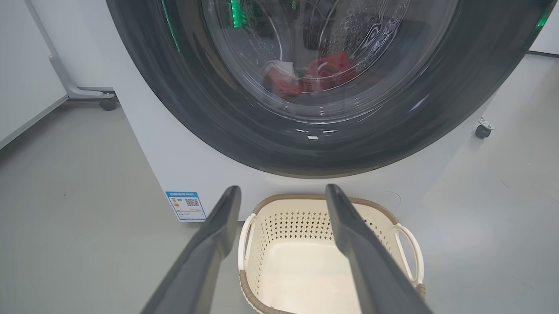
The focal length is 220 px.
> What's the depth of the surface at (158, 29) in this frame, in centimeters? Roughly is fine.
26 cm
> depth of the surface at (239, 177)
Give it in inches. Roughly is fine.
17 in
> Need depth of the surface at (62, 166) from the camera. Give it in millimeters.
551 mm
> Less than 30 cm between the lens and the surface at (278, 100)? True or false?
False
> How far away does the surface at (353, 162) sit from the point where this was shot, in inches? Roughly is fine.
14 in
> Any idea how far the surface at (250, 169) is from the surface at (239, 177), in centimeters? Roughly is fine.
3 cm
